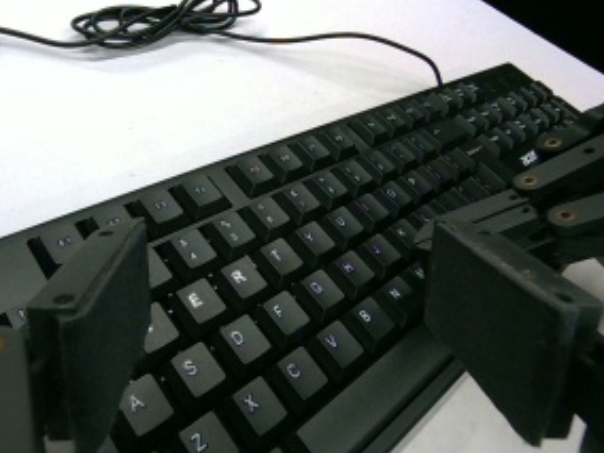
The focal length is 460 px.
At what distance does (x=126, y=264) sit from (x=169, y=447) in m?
0.071

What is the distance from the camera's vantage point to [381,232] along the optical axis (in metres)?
0.209

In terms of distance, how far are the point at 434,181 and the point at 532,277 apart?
17.1 cm

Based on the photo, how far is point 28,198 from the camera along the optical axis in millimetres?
179

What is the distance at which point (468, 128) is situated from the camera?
0.294 metres

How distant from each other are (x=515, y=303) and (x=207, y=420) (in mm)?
93

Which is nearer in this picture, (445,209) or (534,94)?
(445,209)

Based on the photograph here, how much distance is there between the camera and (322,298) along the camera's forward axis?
0.565ft

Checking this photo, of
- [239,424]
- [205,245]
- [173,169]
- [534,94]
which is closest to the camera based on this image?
[239,424]

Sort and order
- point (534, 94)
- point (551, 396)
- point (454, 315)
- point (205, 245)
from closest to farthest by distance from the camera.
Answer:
point (551, 396) → point (454, 315) → point (205, 245) → point (534, 94)

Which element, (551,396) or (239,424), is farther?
(239,424)

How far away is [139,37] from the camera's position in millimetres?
266

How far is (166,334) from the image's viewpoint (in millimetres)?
142

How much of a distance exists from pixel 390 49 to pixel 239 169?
0.236 meters

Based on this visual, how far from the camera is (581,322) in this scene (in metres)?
0.071

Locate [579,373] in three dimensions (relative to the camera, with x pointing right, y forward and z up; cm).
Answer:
(4.0, 7.2, -2.1)

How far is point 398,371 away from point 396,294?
0.031 m

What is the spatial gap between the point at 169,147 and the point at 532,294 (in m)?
0.189

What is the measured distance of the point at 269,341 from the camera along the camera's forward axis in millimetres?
158

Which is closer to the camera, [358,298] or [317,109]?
[358,298]

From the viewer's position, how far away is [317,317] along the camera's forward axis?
170 mm

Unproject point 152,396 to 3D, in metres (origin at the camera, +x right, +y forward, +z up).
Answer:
(-0.043, 0.130, -0.049)

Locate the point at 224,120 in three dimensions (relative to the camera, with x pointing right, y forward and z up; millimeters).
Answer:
(-44, 255, 60)
